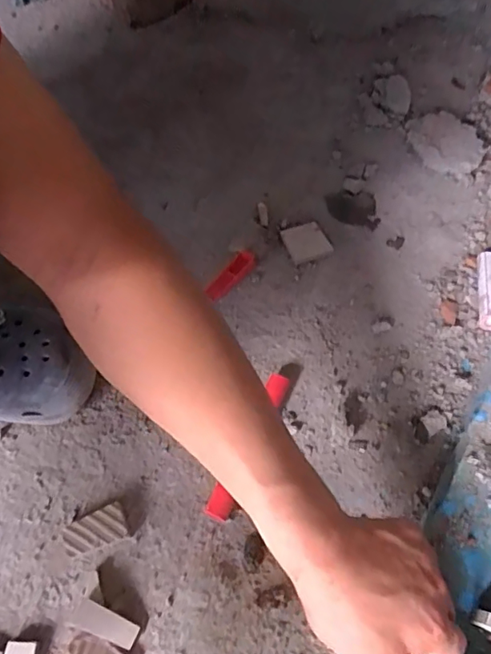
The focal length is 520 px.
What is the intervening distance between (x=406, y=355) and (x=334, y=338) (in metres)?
0.074

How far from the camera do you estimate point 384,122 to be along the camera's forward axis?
2.210ft

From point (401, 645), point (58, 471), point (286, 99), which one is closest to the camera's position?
point (401, 645)

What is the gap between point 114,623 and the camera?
39.6 cm

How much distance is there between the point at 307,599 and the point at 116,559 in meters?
0.186

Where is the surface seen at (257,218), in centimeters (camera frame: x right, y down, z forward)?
(1.6, -12.3, 59.0)

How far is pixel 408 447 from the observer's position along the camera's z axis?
18.05 inches

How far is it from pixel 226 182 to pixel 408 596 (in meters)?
0.487

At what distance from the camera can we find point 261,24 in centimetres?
78.9

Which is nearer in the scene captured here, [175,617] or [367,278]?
[175,617]

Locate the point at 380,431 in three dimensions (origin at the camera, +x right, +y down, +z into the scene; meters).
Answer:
(0.127, 0.097, 0.469)

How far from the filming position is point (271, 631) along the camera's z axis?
394 millimetres

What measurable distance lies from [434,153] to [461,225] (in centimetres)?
10.3

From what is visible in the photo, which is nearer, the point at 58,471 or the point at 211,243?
the point at 58,471

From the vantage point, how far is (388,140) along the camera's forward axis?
0.654 m

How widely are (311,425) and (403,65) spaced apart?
1.801 feet

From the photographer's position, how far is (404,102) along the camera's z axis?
67.4 centimetres

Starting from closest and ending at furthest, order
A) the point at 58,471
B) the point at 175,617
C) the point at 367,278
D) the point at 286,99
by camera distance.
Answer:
the point at 175,617, the point at 58,471, the point at 367,278, the point at 286,99

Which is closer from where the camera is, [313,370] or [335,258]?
[313,370]

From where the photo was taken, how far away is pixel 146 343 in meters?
0.304

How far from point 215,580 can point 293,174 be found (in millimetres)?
452

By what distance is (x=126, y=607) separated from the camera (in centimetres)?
41.5

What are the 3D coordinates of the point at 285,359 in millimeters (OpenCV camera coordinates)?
(42, 32, 514)
